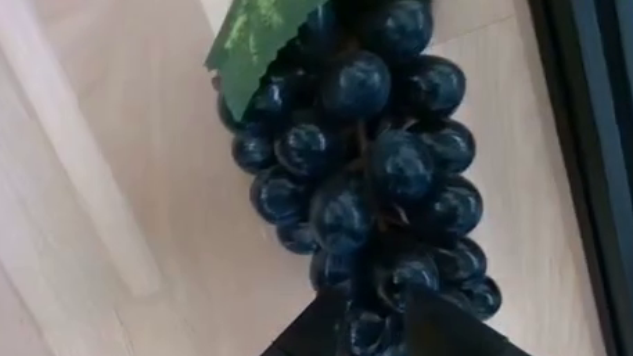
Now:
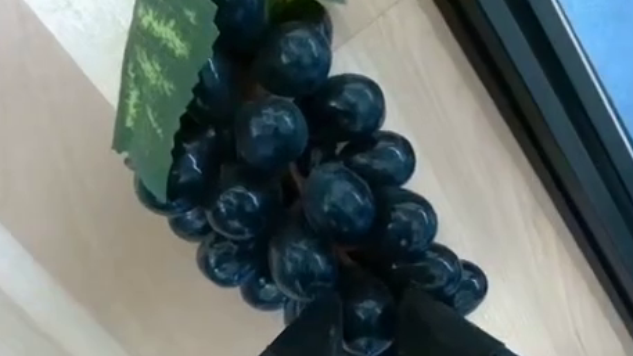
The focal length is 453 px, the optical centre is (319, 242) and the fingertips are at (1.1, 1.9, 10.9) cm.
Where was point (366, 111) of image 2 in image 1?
[445, 95]
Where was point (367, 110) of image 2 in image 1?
[447, 94]
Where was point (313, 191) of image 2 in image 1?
[379, 151]
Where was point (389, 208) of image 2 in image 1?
[442, 188]
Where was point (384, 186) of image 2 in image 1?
[440, 168]
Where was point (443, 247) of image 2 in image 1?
[476, 244]
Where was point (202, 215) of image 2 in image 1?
[269, 145]
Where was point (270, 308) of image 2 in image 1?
[301, 251]
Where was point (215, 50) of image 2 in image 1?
out of view
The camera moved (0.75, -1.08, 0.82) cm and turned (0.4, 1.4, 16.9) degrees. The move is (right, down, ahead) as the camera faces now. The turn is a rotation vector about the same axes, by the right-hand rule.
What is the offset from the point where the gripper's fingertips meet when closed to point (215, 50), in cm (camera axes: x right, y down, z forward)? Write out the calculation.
In image 1: out of view, so can't triangulate
Estimated depth ≈ 10.3 cm
Right of the camera = (x − centre x) × depth / focal length = (215 − 319) × 10.3 / 453 = -2.4 cm
Down from the camera = (y − centre y) × depth / focal length = (50 − 242) × 10.3 / 453 = -4.4 cm
From the fingertips = (right, down, depth) − fingertips = (-2.4, -4.4, 10.3) − (1.1, 1.9, 10.9) = (-3.5, -6.3, -0.6) cm
Is that point where the fingertips would close? no
